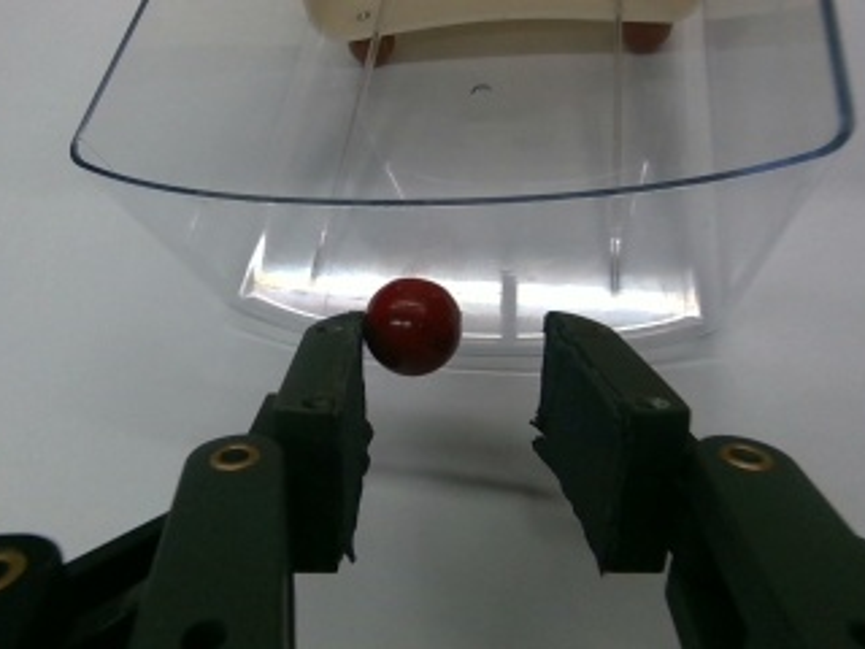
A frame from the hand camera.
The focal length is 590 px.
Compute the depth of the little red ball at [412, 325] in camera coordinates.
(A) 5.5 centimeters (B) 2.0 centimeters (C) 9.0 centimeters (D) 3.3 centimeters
(C) 9.0 centimeters

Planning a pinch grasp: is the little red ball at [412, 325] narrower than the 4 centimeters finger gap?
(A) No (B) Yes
(B) Yes

